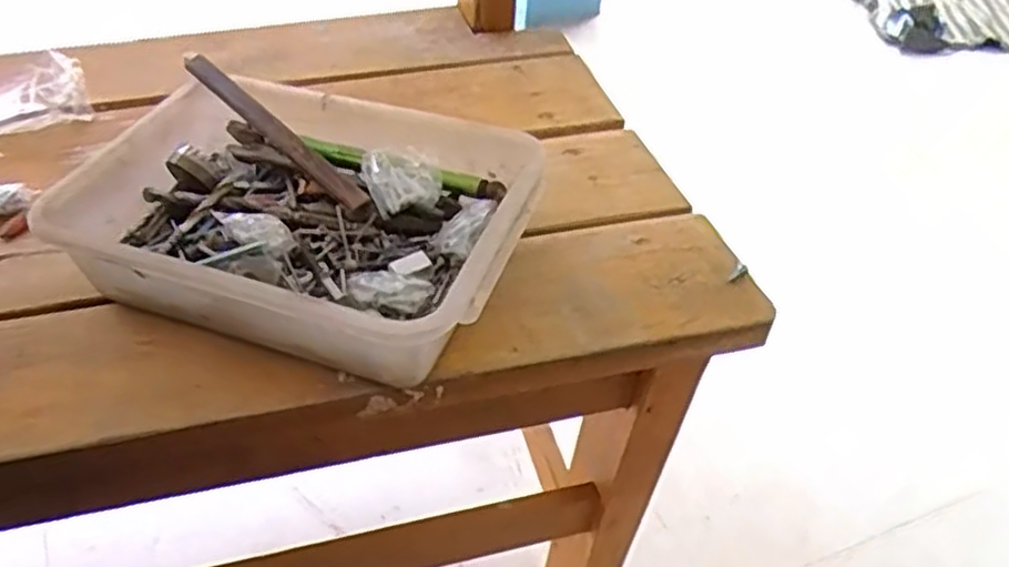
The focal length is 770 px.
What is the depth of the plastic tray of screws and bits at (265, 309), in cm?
40.0
